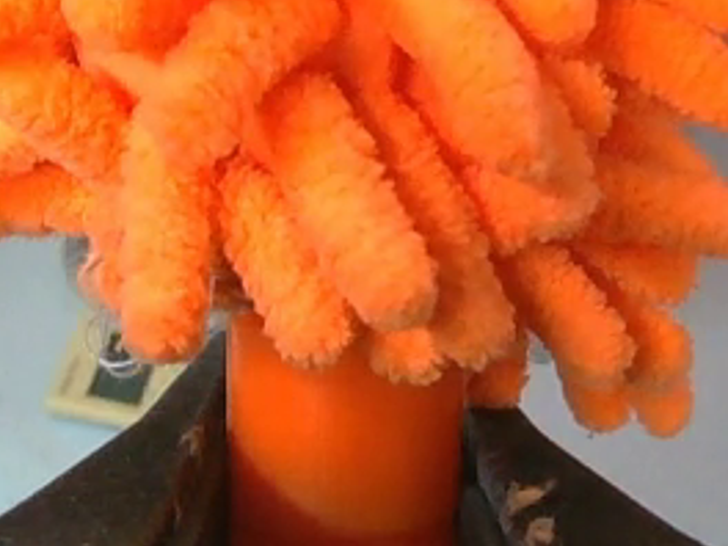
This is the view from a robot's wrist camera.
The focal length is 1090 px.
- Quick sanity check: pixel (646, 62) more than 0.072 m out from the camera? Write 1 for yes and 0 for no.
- 1
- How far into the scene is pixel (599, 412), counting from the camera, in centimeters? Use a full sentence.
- The camera is separated from pixel (599, 412) by 11.4 cm.
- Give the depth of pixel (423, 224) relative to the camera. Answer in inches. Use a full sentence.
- Relative to the camera, pixel (423, 224) sits at a depth of 3.5 in.
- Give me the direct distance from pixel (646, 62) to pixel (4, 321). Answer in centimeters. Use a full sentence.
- Between pixel (646, 62) and pixel (4, 321), the distance is 42.3 cm.
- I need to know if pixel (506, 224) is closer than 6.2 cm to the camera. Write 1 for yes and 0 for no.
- 0
